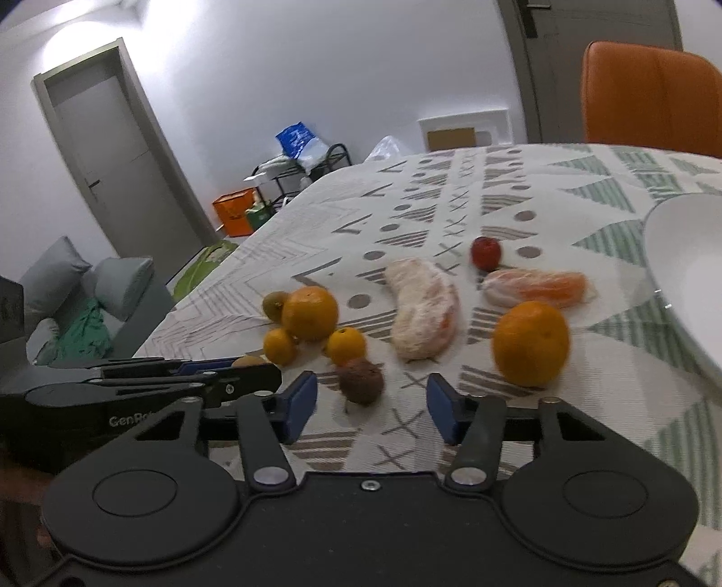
Point to the small dark red fruit.
x=361, y=381
What's the distance between the surface at x=306, y=174 and the surface at x=398, y=20?
97.4 cm
